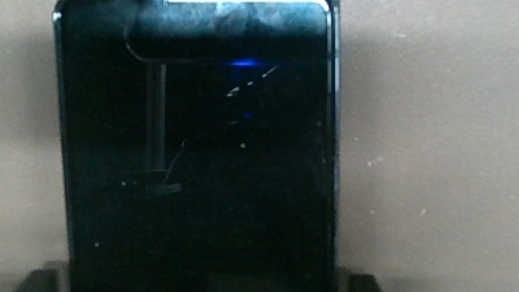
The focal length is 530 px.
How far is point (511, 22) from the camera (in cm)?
13.8
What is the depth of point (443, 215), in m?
0.145
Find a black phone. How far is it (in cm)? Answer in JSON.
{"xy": [196, 177], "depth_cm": 13.4}
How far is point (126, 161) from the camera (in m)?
0.135
